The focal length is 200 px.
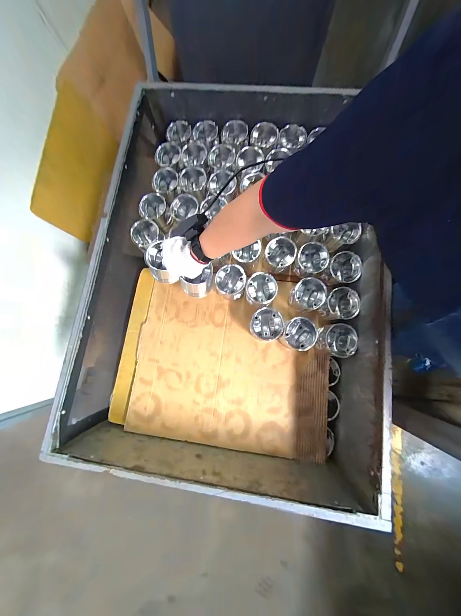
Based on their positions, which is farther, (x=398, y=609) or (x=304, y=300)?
(x=398, y=609)

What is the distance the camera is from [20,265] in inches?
54.37

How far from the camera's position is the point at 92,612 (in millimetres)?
930

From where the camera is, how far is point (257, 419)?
2.026 ft

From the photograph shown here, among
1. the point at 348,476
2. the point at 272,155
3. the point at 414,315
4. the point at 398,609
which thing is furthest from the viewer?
the point at 398,609

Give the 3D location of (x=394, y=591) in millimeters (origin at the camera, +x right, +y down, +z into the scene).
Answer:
(745, 1281, 928)

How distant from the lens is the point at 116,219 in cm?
116.5

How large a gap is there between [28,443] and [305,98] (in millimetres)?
1836

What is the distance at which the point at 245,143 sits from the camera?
71.1 cm

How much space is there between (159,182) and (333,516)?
102.9 centimetres

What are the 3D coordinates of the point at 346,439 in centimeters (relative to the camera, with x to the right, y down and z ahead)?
(32.2, 36.5, 56.8)

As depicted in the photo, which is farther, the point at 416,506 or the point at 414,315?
the point at 416,506

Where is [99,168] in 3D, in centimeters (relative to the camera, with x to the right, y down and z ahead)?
(-86.3, -91.7, 134.9)

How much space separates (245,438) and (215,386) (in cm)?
16.8

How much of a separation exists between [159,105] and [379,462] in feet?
3.95

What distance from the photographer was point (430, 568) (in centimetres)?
93.9

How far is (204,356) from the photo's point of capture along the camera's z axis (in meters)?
0.66

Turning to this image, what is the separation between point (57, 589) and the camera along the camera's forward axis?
0.96 metres

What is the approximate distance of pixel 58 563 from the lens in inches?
39.40

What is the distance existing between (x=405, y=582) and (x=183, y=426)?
4.377 feet

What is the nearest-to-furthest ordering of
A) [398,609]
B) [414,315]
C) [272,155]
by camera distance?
[414,315] < [272,155] < [398,609]

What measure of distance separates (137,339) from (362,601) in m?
1.57

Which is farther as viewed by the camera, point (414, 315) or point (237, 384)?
point (237, 384)
